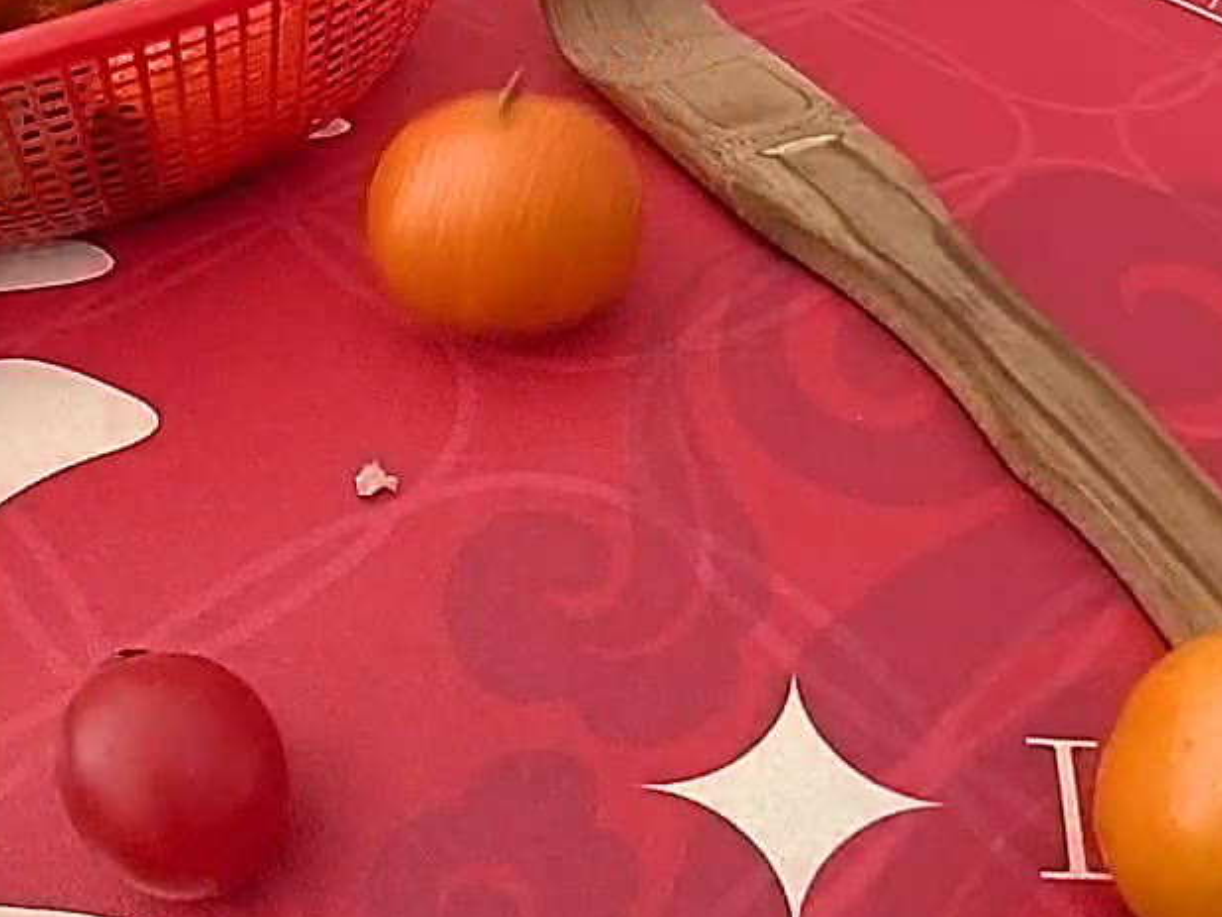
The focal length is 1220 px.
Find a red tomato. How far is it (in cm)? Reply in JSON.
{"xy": [177, 785], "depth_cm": 11.2}
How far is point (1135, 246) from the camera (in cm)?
19.0
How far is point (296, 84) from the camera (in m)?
0.173
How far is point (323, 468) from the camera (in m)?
0.157
